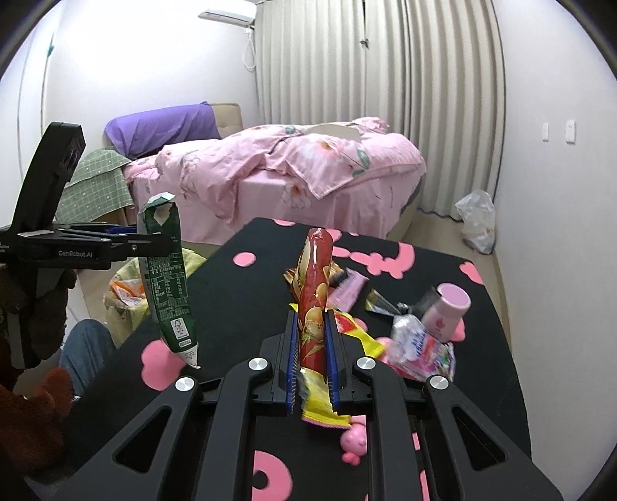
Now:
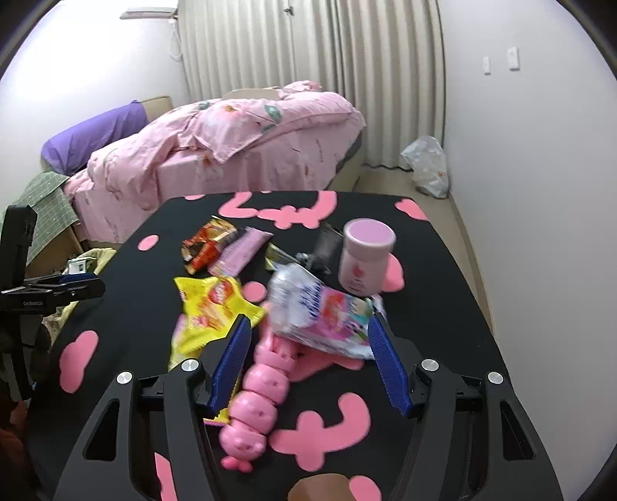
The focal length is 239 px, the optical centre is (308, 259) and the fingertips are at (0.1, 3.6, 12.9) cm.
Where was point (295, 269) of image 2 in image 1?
[412, 319]
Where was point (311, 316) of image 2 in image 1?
[417, 354]
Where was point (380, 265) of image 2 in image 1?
[455, 321]
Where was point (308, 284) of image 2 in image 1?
[418, 331]
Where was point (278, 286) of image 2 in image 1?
[399, 329]
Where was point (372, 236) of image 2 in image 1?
[456, 299]
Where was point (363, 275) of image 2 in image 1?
[443, 327]
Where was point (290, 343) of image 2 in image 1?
[397, 371]
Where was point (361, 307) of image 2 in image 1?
[443, 351]
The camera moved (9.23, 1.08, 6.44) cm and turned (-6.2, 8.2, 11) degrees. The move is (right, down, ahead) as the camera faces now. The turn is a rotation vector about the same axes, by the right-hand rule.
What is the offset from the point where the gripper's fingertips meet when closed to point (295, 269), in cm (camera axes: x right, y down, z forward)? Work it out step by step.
Match in image 1: (412, 319)
Lens distortion: too large to triangulate
Estimated depth ≈ 18.2 cm
Right of the camera = (x - centre x) × depth / focal length = (295 - 308) × 18.2 / 239 = -1.0 cm
Down from the camera = (y - centre y) × depth / focal length = (269 - 259) × 18.2 / 239 = 0.8 cm
From the fingertips = (right, down, depth) - fingertips = (-1.0, 0.8, 18.2) - (0.1, 3.6, 12.9) = (-1.1, -2.8, 5.3) cm
If I closed now, would that point be between the fingertips? no
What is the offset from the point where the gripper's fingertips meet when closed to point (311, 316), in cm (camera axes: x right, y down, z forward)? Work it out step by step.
Match in image 1: (417, 354)
Lens distortion: too large to triangulate
Estimated depth ≈ 17.3 cm
Right of the camera = (x - centre x) × depth / focal length = (311 - 308) × 17.3 / 239 = 0.2 cm
Down from the camera = (y - centre y) × depth / focal length = (316 - 259) × 17.3 / 239 = 4.1 cm
From the fingertips = (right, down, depth) - fingertips = (0.2, 4.1, 17.3) - (0.1, 3.6, 12.9) = (0.1, 0.5, 4.4) cm
If I closed now, would that point be between the fingertips? no
